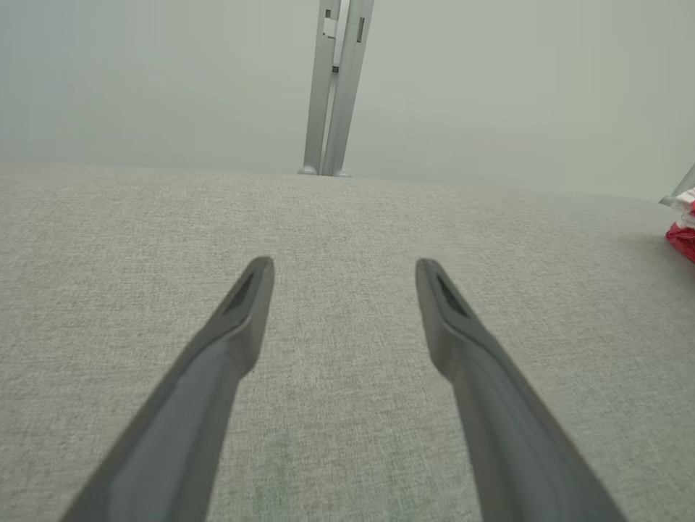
[INFO] depth order the surface at [166, 254] vs the surface at [359, 32] - farther: The surface at [359, 32]
[INFO] closest to lens, the surface at [583, 35] or the surface at [65, 470]: The surface at [65, 470]
[INFO] the surface at [334, 172] depth: 69.5 centimeters
[INFO] lens-to-surface at [615, 487] distance: 16.6 centimeters
[INFO] distance from camera to the surface at [329, 436]: 15.7 centimeters
